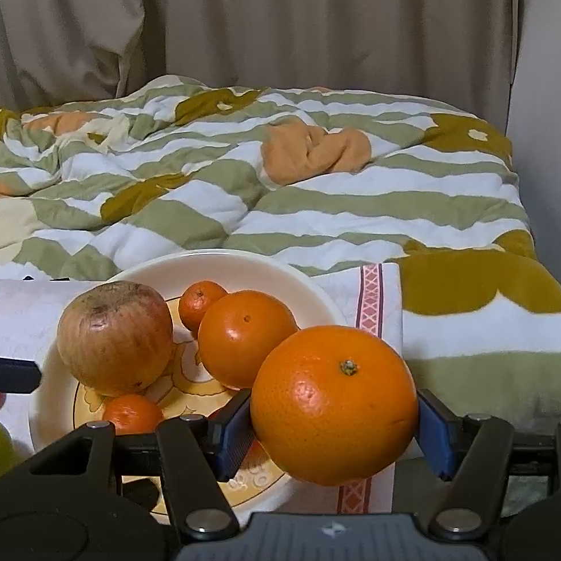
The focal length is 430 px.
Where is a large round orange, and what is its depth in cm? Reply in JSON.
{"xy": [333, 402], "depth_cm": 11.5}
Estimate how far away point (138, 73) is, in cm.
113.9
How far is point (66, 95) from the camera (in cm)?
113.0
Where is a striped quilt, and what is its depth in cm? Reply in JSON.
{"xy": [318, 180], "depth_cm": 77.5}
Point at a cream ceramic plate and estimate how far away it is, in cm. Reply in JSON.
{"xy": [63, 404], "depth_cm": 22.4}
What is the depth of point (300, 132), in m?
0.819
